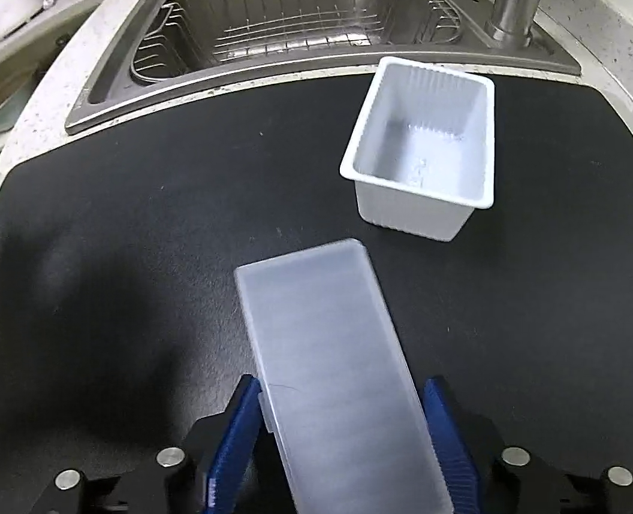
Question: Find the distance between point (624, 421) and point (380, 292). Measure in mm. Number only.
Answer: 124

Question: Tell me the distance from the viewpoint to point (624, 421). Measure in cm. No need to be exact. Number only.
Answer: 10

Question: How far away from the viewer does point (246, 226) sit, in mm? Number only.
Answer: 159

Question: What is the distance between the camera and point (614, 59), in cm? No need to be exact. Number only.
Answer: 21

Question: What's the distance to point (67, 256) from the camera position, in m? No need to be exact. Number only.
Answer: 0.16

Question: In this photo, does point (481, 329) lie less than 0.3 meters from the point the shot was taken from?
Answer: Yep

